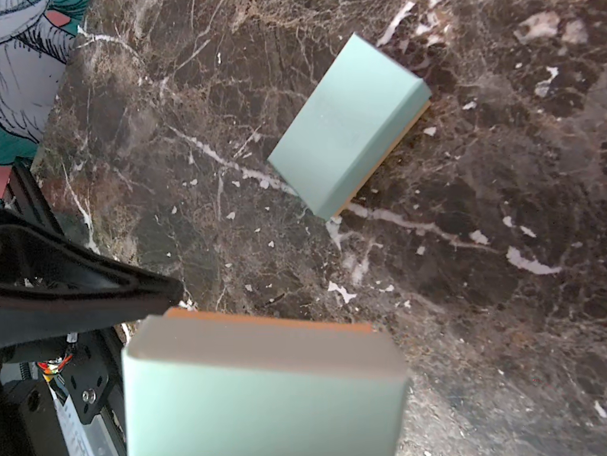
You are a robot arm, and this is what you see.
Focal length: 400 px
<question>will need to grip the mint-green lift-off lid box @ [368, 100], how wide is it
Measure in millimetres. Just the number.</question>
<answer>55</answer>
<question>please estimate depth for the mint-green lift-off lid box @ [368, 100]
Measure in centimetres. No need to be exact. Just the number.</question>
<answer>21</answer>
